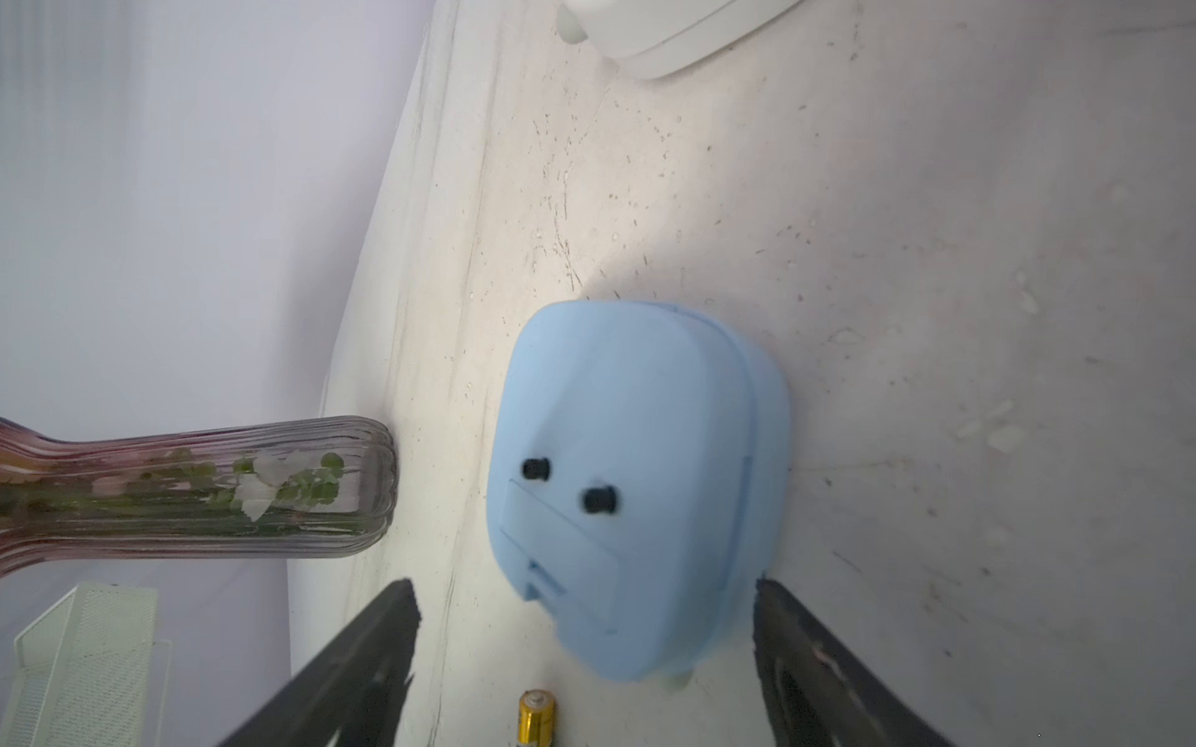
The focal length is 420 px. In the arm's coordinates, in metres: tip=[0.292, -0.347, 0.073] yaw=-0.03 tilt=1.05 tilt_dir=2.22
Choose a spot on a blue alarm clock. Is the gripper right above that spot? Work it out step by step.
Blue alarm clock: at (634, 483)
Where the gripper would land: (619, 598)
Offset right in the picture ≈ 0.007 m
Offset up in the picture ≈ 0.025 m
Picture right, in the arm's axes = (cos(yaw), sin(yaw)) = (cos(-0.03), sin(-0.03)) = (1.000, -0.030)
Picture up, in the arm's axes = (-sin(yaw), cos(yaw)) = (0.030, 1.000)
Move = offset right × picture right + offset up × picture up = 0.007 × (1.000, -0.030) + 0.025 × (0.030, 1.000) = (0.008, 0.025) m
Target = tip + move = (0.292, -0.347) + (0.008, 0.025) = (0.300, -0.322) m
Length of the move = √(0.008² + 0.025²) = 0.026 m
Lined up (within 0.02 m)? 0.026 ≥ 0.02, so no
